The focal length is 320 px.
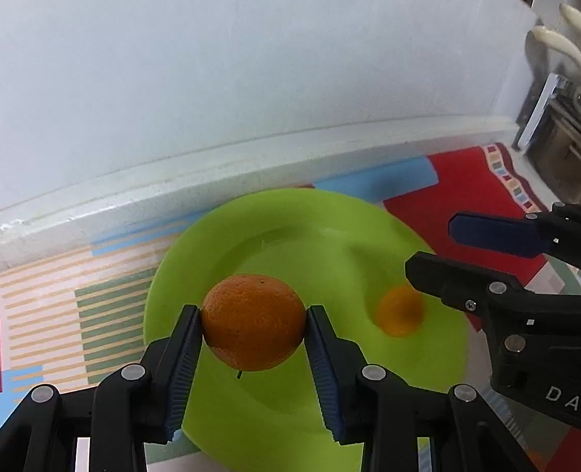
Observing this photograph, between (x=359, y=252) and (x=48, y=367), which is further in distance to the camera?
(x=359, y=252)

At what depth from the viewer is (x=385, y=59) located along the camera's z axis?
0.750 feet

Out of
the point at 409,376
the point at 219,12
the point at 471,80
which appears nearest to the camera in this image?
the point at 219,12

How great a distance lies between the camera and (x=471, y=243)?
5.79 inches

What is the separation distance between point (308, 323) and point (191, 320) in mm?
42

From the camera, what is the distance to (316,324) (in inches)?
4.20

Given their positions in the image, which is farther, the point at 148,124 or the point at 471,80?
the point at 471,80

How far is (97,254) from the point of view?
0.663ft

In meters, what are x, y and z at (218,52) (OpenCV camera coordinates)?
(-0.042, -0.115, 0.169)

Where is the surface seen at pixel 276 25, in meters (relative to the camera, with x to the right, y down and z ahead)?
(-0.005, -0.135, 0.171)

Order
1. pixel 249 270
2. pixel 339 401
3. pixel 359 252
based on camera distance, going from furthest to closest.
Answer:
pixel 359 252 → pixel 249 270 → pixel 339 401

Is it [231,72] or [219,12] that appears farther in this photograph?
[231,72]

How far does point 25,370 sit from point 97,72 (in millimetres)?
204

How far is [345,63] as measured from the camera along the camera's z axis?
21.8 cm

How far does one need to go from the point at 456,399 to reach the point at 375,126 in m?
0.265

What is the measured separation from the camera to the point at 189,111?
0.191 metres

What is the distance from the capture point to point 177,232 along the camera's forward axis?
0.226 metres

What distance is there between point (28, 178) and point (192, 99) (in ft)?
0.422

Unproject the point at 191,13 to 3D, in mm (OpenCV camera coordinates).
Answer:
(-53, -128, 141)

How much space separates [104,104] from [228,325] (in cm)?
15.5

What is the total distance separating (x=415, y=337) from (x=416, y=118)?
8.96 inches

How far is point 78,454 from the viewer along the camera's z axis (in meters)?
0.122

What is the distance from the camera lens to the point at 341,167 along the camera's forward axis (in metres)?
0.281
